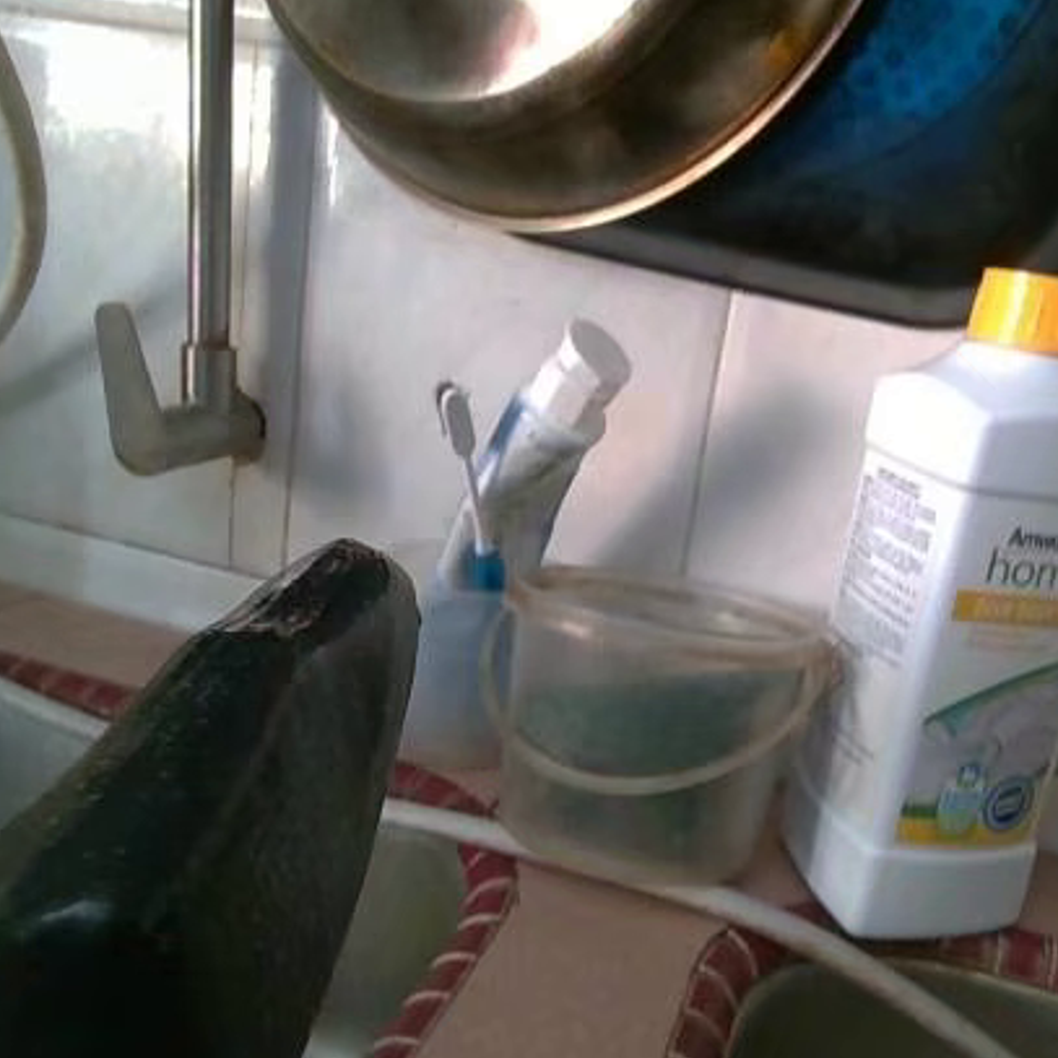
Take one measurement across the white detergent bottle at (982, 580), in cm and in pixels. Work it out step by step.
Real size ≈ 22.7 cm
Opposite edges: (908, 938), (1045, 279)
Size in pixels = √((1045 − 908)² + (938 − 279)²) = 673 px
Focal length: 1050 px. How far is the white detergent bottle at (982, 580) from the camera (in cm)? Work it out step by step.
Distance from the camera = focal length × real size ÷ size in pixels = 1050 × 22.7 ÷ 673 = 35.4 cm
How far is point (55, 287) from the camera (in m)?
0.495
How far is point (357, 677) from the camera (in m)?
0.083
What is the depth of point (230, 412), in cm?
46.2
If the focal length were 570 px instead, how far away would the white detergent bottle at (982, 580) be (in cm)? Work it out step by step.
Distance from the camera = focal length × real size ÷ size in pixels = 570 × 22.7 ÷ 673 = 19.2 cm
